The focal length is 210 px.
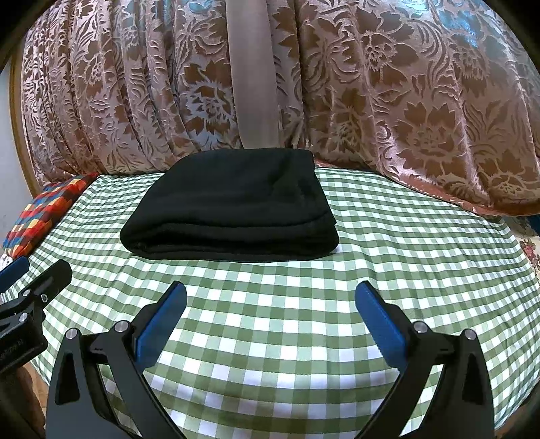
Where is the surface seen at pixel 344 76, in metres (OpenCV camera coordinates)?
(0.141, -0.280, 0.295)

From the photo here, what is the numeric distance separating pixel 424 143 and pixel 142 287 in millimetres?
569

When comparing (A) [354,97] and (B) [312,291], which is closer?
(B) [312,291]

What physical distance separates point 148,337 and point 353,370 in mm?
180

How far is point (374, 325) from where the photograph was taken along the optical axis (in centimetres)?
8.1

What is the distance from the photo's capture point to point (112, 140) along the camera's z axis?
0.45m

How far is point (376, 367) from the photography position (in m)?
0.15

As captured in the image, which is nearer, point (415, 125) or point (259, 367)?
point (259, 367)

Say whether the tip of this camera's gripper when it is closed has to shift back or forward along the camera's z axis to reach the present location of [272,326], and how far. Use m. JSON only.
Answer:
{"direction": "forward", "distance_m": 0.065}

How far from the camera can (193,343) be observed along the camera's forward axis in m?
0.17

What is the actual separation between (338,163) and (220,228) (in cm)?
38.2

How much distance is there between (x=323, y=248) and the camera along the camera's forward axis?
258mm

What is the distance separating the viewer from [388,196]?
37.8cm

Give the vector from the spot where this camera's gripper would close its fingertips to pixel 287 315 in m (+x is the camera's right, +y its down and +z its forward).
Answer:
(0.018, 0.058, 0.076)

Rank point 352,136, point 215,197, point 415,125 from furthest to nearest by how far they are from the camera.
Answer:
point 352,136
point 415,125
point 215,197

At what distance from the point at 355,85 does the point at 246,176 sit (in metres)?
0.27

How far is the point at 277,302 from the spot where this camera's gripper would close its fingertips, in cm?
10.1

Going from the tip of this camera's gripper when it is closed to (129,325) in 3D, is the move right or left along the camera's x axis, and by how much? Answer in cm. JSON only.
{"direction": "left", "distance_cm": 5.9}

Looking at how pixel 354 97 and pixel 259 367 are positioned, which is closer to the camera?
pixel 259 367

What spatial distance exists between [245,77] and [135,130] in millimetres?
341

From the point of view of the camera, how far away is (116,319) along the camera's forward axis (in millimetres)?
187

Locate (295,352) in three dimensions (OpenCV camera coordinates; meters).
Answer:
(0.024, 0.120, 0.170)

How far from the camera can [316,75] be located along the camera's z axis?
0.33 meters

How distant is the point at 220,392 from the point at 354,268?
21.2 cm

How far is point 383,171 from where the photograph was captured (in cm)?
41.7

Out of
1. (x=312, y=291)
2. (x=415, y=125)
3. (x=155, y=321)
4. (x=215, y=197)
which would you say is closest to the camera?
(x=155, y=321)

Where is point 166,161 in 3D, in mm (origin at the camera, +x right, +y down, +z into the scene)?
(-291, -181, 515)
